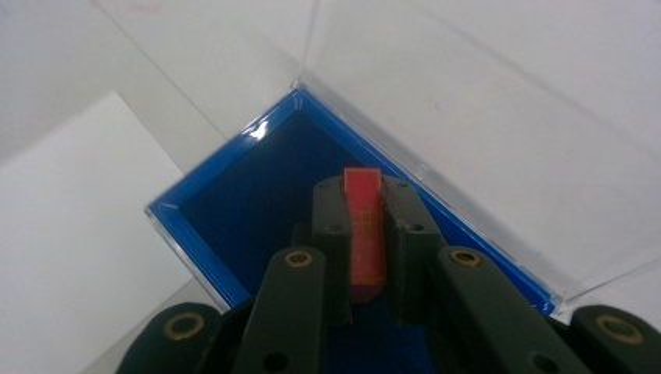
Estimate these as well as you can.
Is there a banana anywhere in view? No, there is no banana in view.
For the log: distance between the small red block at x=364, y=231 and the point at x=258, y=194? 2 inches
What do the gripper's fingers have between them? The fingers have a narrow red block between them.
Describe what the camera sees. A dark gripper reaches over a blue container with a red piece between its fingers. The container has clear plastic around its edges and sits on a pale surface, with a white sheet or panel to the left.
